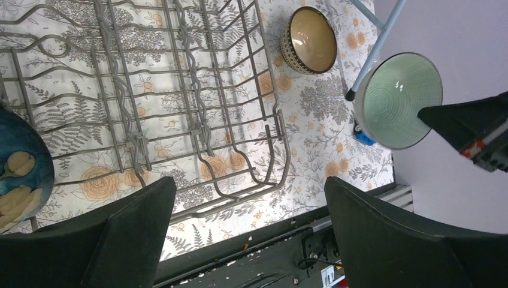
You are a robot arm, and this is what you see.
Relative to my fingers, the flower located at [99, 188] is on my left.
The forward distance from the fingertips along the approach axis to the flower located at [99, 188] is 0.07 meters.
